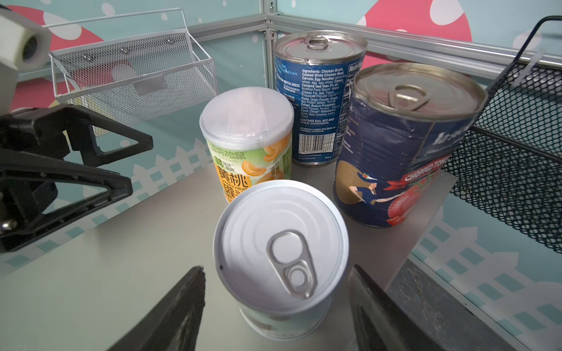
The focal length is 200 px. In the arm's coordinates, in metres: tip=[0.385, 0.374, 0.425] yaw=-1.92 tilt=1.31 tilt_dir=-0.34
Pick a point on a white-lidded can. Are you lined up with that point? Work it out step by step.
White-lidded can: at (279, 243)
Spot straight below the gripper: (274, 280)
Error right in the image: about 0.003 m
Error up in the image: about 0.011 m
Image right, in the arm's axes = (cos(yaw), sin(yaw)) = (cos(-1.92), sin(-1.92)) = (-0.342, -0.940)
Image up, in the arm's axes = (-sin(yaw), cos(yaw)) = (0.940, -0.342)
Move = error right * image right + error up * image up = 0.003 * (-0.342, -0.940) + 0.011 * (0.940, -0.342) = (0.009, -0.007) m
New position = tip + move = (0.385, 0.374) + (0.009, -0.007) = (0.394, 0.367) m
Length of the move = sqrt(0.009^2 + (-0.007)^2) = 0.011 m
Lined up (within 0.02 m)? 0.011 < 0.02, so yes
